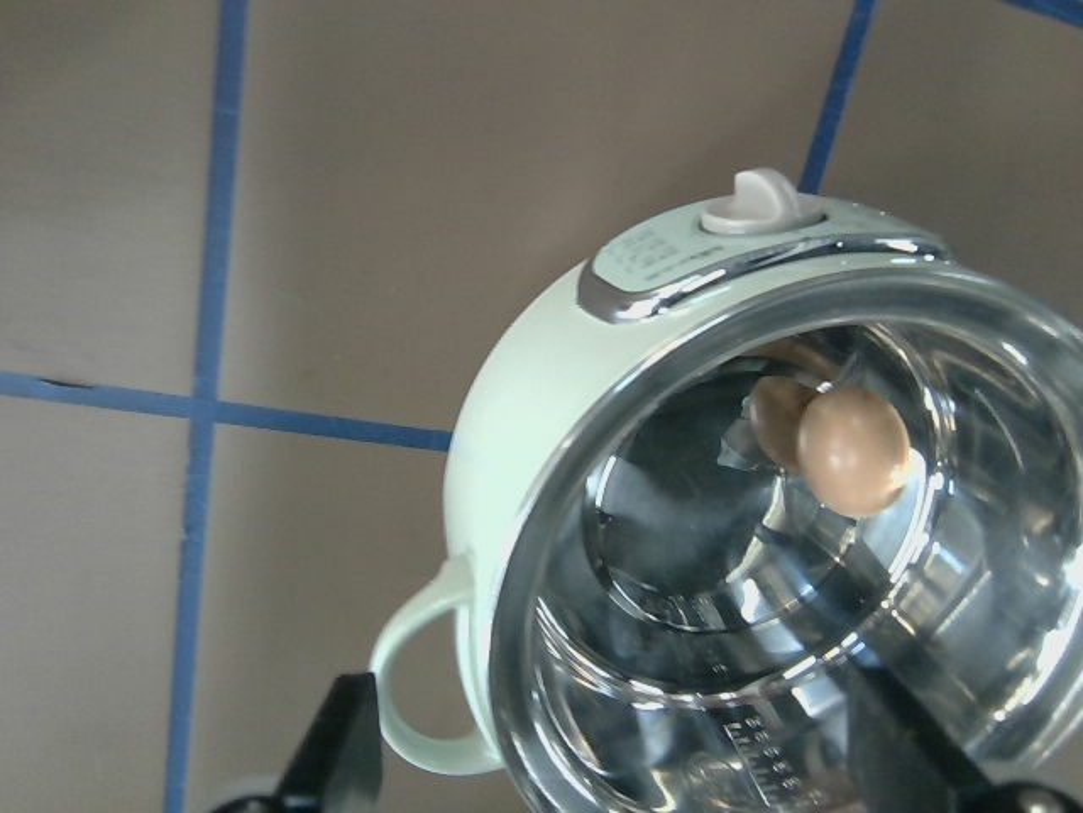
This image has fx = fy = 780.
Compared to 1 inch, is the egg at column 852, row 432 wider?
yes
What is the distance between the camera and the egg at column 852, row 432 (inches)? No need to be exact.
12 inches
